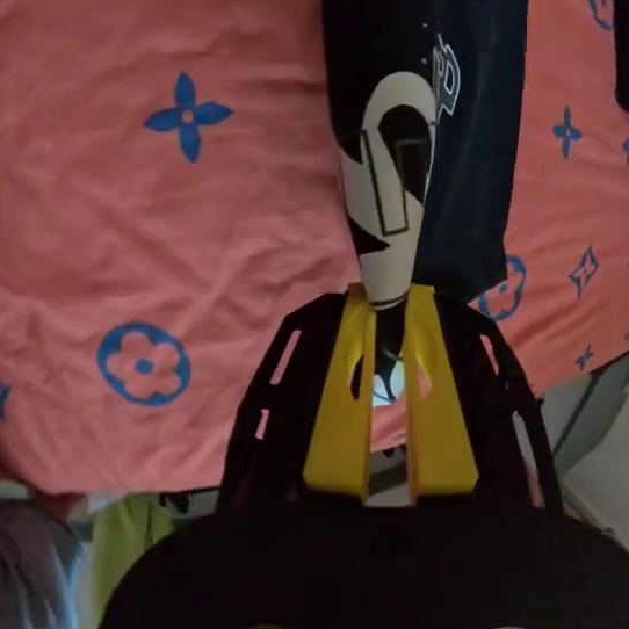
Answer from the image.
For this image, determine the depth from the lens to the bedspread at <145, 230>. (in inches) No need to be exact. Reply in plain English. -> The z-distance from the camera to the bedspread at <145, 230> is 9 in.
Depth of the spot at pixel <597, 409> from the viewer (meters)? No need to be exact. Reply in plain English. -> The z-distance from the camera to the spot at pixel <597, 409> is 0.81 m.
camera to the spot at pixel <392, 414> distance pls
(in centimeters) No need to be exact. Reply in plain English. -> The camera sees the spot at pixel <392, 414> at a depth of 39 cm.
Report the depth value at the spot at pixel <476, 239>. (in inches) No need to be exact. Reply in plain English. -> The spot at pixel <476, 239> is at a depth of 12 in.
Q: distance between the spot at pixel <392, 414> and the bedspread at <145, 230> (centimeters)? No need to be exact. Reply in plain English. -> The distance from the spot at pixel <392, 414> to the bedspread at <145, 230> is 34 cm.
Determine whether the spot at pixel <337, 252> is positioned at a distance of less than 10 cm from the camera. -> no
